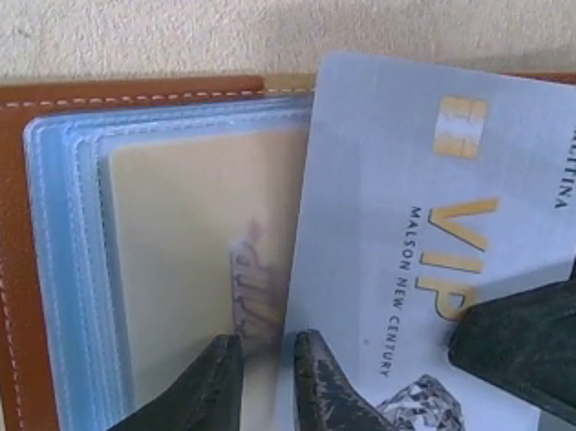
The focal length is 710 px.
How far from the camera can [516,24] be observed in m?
0.160

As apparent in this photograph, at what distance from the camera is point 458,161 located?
13.9cm

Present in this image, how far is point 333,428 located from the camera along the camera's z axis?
0.091 m

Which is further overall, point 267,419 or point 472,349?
point 267,419

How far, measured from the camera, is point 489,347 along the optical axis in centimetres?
14.1

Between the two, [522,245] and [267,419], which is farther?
[267,419]

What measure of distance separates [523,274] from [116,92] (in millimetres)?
90

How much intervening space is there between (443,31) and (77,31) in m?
0.077

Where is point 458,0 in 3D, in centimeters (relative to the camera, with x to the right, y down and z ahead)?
(3.7, -4.7, 15.4)

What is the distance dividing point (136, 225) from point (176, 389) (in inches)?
1.99

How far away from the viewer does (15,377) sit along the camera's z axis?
0.501ft

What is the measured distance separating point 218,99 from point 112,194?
29 mm

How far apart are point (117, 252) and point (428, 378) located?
73mm

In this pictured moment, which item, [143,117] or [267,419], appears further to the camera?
[267,419]

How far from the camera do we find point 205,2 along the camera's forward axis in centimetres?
14.1

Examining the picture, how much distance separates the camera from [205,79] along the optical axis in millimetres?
145

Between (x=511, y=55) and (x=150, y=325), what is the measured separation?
101mm

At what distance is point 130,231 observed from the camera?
0.149 metres

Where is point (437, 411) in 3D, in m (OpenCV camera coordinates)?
(0.034, 0.044, 0.158)

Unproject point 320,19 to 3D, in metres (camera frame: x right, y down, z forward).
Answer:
(0.007, -0.041, 0.148)

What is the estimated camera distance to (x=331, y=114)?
140 millimetres
